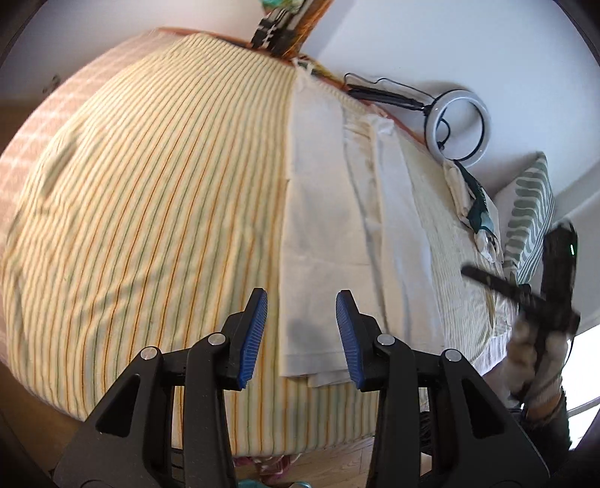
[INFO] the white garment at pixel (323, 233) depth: 20.7 cm
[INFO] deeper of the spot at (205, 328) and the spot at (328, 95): The spot at (328, 95)
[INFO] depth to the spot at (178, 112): 19.7 cm
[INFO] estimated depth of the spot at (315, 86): 32.5 cm
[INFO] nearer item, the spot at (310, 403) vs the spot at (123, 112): The spot at (310, 403)
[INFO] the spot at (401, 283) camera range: 23.2 cm
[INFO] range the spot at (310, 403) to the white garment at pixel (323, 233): 14.5 cm
